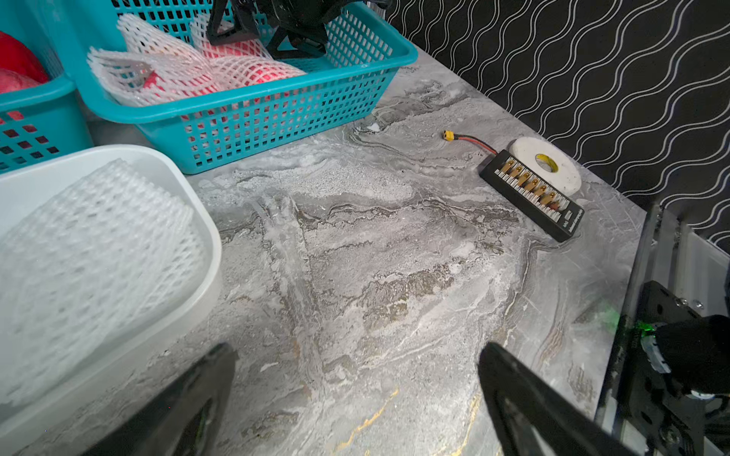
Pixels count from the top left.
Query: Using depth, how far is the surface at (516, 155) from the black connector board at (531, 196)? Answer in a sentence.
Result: I get 93 mm.
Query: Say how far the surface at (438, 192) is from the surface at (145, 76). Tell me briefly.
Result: Close to 330 mm.
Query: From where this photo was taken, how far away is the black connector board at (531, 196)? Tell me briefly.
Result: Close to 372 mm.
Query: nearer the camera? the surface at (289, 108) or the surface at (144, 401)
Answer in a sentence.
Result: That's the surface at (144, 401).
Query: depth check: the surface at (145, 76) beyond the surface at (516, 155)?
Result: nope
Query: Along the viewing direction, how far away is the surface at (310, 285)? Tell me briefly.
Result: 255 mm from the camera.
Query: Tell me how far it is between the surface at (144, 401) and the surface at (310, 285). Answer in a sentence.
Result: I get 142 mm.
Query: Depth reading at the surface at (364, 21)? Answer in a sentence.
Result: It's about 379 mm away.
